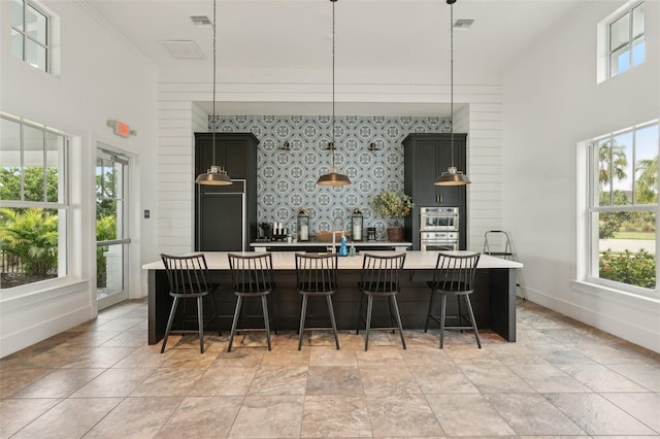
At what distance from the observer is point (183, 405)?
7.74 feet

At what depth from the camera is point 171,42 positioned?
493cm

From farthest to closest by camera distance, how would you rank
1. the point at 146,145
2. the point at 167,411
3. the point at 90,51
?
the point at 146,145 → the point at 90,51 → the point at 167,411

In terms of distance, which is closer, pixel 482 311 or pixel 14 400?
pixel 14 400

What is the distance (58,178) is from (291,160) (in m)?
3.51

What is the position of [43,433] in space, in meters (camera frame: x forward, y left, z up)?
(2.07, 1.63, -1.22)

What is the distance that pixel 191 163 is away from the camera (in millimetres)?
5812

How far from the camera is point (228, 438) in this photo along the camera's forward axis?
2008 millimetres

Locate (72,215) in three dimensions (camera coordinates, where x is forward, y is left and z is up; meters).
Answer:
(4.09, 2.90, 0.04)

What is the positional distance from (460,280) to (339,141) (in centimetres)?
375

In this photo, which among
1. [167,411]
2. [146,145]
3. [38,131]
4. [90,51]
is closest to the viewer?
[167,411]

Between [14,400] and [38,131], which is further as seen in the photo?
[38,131]

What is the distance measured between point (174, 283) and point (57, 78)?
2461mm

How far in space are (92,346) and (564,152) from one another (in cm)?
559

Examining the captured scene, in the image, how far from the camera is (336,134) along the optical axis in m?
6.63

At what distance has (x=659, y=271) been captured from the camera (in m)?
3.26

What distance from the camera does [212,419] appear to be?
7.20 ft

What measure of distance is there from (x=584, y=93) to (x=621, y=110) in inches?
24.3

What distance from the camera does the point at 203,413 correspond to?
2.26 metres

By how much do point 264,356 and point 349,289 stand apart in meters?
1.11

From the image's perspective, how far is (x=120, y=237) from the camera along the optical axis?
5191 millimetres

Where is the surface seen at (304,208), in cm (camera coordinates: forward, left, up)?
(648, 45, 19)

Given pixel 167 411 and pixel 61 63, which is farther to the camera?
pixel 61 63
